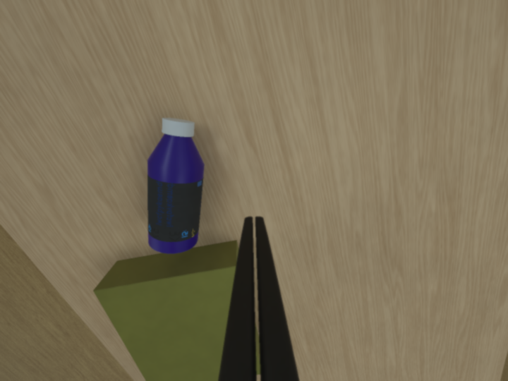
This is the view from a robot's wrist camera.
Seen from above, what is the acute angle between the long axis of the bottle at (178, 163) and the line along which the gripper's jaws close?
79°
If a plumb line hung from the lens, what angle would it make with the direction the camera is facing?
21°
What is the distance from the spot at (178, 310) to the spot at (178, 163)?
188 millimeters
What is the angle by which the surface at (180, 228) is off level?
27°
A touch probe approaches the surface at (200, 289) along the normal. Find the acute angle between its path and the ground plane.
90°
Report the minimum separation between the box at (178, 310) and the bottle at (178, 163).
26 millimeters
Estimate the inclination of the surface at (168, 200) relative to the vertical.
88°
